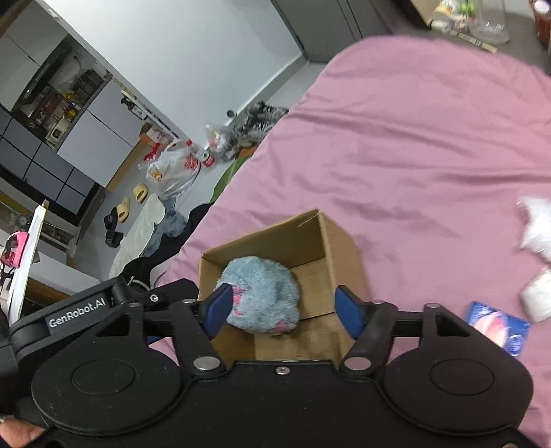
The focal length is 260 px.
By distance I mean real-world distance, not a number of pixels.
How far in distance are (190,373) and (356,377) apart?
0.040 meters

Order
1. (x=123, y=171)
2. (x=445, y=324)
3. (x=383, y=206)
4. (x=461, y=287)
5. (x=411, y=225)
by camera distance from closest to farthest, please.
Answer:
(x=445, y=324)
(x=461, y=287)
(x=411, y=225)
(x=383, y=206)
(x=123, y=171)

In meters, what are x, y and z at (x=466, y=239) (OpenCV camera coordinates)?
(0.196, 0.012, 0.224)

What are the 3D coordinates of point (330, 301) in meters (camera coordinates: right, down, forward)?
(0.053, 0.082, 0.277)

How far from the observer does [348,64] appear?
1.493 feet

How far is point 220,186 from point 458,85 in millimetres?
1087

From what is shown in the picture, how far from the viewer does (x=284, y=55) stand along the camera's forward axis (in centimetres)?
131.6

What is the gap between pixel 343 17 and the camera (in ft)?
3.016

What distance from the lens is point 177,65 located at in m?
0.992

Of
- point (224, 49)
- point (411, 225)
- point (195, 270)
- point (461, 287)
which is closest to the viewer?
point (461, 287)

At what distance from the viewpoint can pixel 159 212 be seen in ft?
4.505

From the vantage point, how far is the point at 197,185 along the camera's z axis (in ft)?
4.324

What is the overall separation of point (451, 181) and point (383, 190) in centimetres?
8.9

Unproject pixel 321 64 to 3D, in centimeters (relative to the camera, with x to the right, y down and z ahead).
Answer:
(23.7, -100.7, 134.5)

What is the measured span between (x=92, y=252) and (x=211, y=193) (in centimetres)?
147.1

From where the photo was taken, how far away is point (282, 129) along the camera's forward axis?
0.457 m

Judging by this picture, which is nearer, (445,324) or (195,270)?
(445,324)

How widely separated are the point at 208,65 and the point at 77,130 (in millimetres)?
1478

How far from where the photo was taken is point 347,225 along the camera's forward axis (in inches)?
12.18

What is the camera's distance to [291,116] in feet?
1.513

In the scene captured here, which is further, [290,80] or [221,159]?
[290,80]

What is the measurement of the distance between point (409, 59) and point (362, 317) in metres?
0.507

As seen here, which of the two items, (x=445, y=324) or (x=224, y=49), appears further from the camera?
(x=224, y=49)
